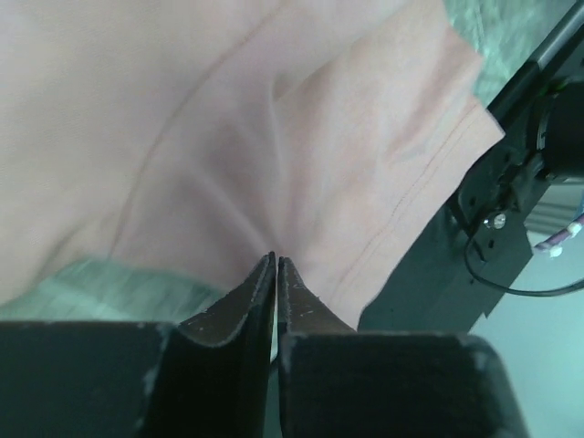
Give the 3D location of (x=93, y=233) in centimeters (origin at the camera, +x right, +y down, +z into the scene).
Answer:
(-7.2, 0.4, 12.9)

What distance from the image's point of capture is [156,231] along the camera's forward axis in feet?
0.462

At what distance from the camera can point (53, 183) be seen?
120 mm

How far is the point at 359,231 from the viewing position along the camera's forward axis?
0.622 ft

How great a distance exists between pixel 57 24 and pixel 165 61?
0.034 meters

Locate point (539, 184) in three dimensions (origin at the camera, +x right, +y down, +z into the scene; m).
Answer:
(0.177, -0.026, 0.250)

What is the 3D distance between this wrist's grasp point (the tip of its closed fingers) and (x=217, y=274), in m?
0.028

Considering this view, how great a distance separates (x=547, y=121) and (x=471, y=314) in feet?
0.452

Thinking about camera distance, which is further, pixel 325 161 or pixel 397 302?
pixel 397 302

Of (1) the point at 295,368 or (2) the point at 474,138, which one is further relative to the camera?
(2) the point at 474,138

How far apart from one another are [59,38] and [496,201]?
247 millimetres

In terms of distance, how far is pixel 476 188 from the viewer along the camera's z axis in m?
0.222

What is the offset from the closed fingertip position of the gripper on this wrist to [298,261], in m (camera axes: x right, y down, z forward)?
(0.010, 0.002, 0.028)

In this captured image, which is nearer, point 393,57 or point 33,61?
point 33,61

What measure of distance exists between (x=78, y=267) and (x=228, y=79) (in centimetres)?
9.3

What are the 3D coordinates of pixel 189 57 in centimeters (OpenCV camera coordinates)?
(-3.9, -6.3, 13.6)

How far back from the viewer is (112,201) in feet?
0.429

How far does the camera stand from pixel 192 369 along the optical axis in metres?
0.041

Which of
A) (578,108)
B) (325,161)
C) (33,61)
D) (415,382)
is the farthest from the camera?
(578,108)

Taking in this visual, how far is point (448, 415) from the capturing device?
0.096 feet

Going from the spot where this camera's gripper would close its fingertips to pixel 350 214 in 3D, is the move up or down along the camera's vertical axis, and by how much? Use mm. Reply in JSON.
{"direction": "up", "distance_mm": 21}

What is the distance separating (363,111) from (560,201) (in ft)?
0.708

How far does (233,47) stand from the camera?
14.3 cm

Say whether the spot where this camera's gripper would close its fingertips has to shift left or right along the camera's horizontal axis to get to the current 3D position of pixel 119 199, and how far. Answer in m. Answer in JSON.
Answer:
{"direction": "left", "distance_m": 0.058}

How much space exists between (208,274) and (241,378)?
0.341 feet

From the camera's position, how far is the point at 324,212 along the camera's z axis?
0.586ft

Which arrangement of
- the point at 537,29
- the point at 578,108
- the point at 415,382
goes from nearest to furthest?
the point at 415,382 < the point at 578,108 < the point at 537,29
